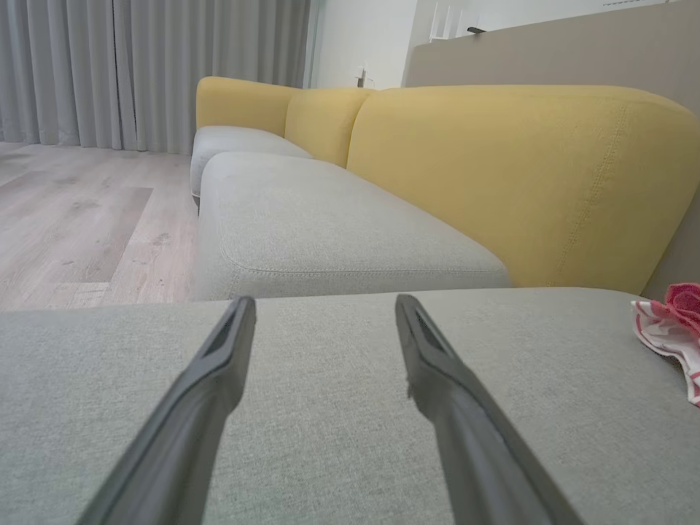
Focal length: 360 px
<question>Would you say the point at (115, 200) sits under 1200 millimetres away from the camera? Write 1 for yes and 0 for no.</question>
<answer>0</answer>
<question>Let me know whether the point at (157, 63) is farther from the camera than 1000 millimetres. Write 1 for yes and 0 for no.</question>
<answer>1</answer>
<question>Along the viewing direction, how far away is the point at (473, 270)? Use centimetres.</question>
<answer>65.0 centimetres</answer>
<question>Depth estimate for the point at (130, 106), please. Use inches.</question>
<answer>113.2 inches</answer>
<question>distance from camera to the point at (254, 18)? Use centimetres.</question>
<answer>300.3 centimetres</answer>
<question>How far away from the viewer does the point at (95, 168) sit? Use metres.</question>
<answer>2.199 metres</answer>
